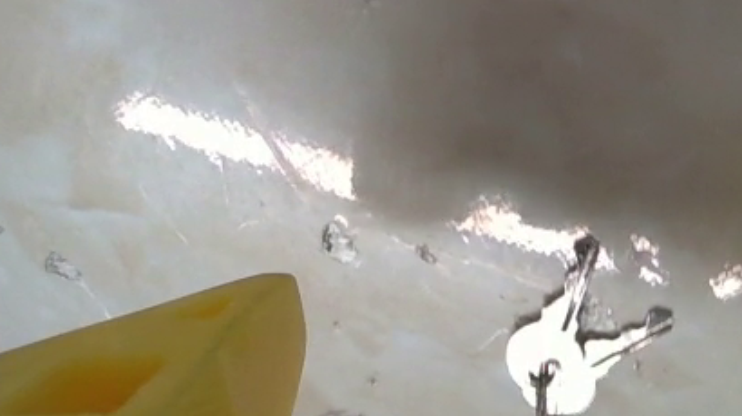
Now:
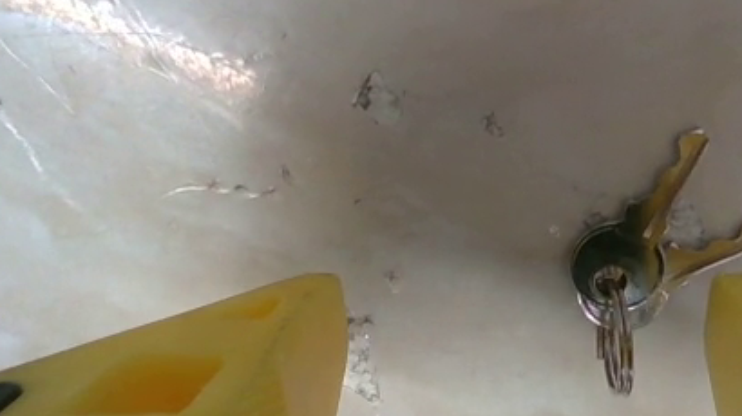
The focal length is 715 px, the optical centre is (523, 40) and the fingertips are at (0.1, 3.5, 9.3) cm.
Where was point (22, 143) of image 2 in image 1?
[97, 303]
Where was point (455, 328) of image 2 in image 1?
out of view
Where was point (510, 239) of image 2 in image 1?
[458, 343]
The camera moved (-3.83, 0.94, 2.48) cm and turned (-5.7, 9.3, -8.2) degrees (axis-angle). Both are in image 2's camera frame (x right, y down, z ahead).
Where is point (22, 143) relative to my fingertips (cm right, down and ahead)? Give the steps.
In image 1: (97, 303)
Lens distortion: small
With the camera's turn undone = (97, 303) rotated by (5.7, -9.3, 8.2) degrees = (-96, 175)
Disparity in x = -96 - 22 = -118 px
Pixels from centre = -96 - 523 = -619 px
Depth = (focal length × move right - pixels from centre × move ahead) / disparity = (715 × (-3.83) - (-619) × 2.48) / (-118) = (-2738.45 - (-1535.12)) / (-118) = -1203.33 / (-118) = 10.2 cm
Right of the camera ≈ -7.3 cm
Down from the camera ≈ 1.5 cm
Offset = (right, down, depth) - fingertips = (-7.3, 1.5, 10.2) - (0.1, 3.5, 9.3) = (-7.4, -2.0, 0.9) cm
If I closed now, would that point be between the fingertips? no
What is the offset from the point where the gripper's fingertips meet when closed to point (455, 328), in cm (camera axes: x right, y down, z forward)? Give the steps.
In image 1: out of view, so can't triangulate
Depth by eye ≈ 11.1 cm
Right of the camera = (x - centre x) × depth / focal length = (455 - 523) × 11.1 / 715 = -1.1 cm
Down from the camera = (y - centre y) × depth / focal length = (328 - 40) × 11.1 / 715 = 4.5 cm
Offset = (right, down, depth) - fingertips = (-1.1, 4.5, 11.1) - (0.1, 3.5, 9.3) = (-1.2, 1.0, 1.8) cm
If I closed now, would that point be between the fingertips? maybe
